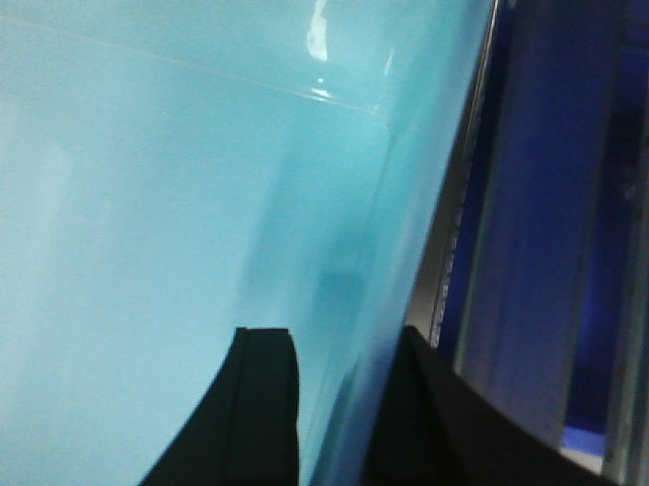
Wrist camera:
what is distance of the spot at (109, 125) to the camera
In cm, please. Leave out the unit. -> 20.2
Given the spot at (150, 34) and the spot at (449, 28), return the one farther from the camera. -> spot at (150, 34)
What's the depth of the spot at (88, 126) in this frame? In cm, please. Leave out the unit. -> 20.2
